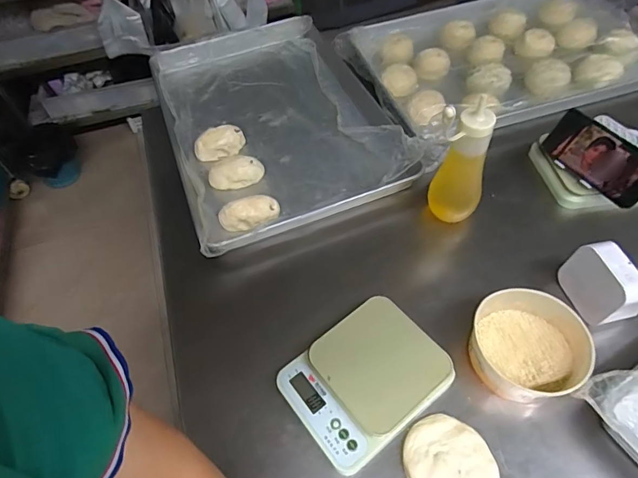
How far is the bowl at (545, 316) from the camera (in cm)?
53.3
